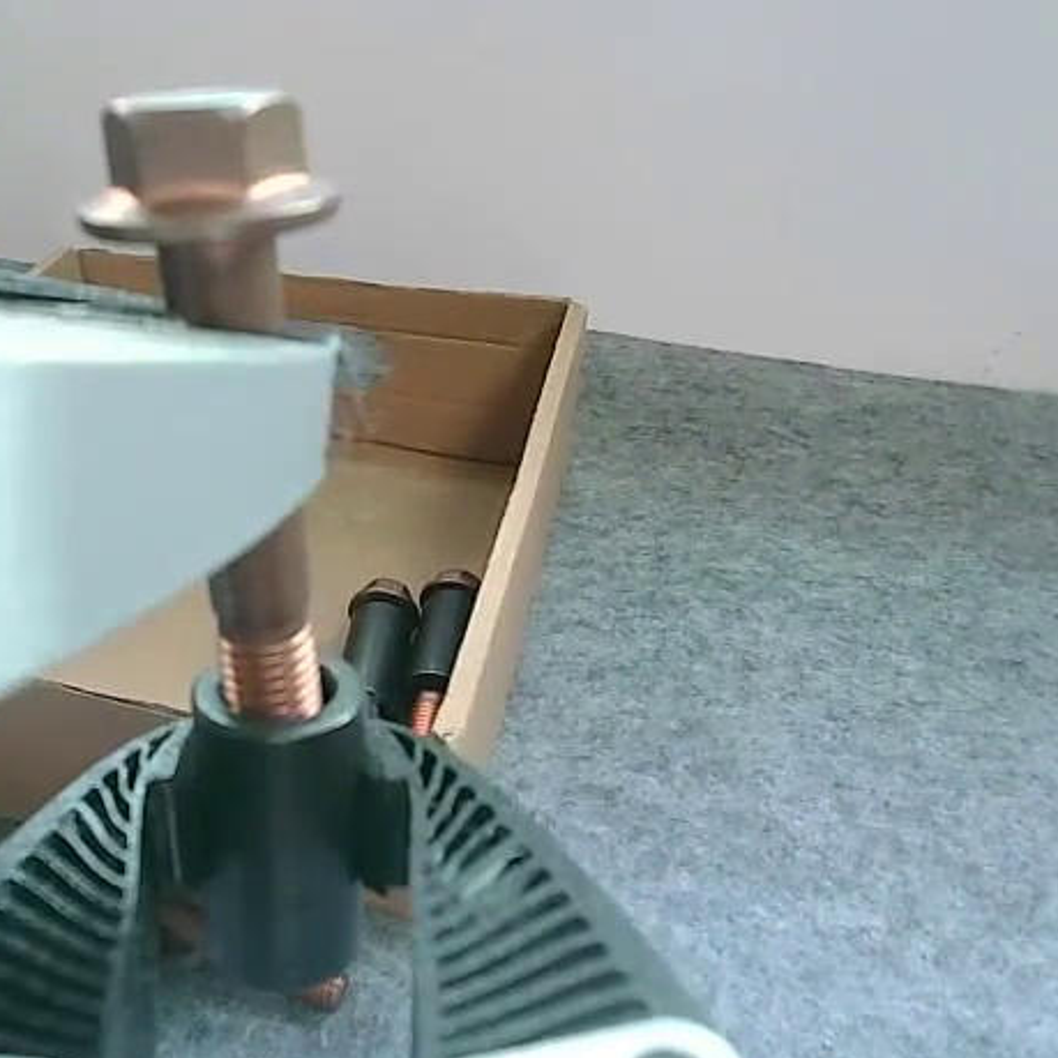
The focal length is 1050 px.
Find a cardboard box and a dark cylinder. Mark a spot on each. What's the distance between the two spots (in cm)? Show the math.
Cardboard box: at (452, 459), depth ≈ 38.3 cm
Dark cylinder: at (273, 784), depth ≈ 11.1 cm
Gap across the image ≈ 6.7 cm
Depth gap = 38.3 - 11.1 = 27.2 cm
Distance = √(gap across the image² + depth gap²) = √(6.7² + 27.2²) = 28.0 cm
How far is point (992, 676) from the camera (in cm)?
28.9
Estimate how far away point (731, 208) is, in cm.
39.3
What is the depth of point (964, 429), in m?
0.380
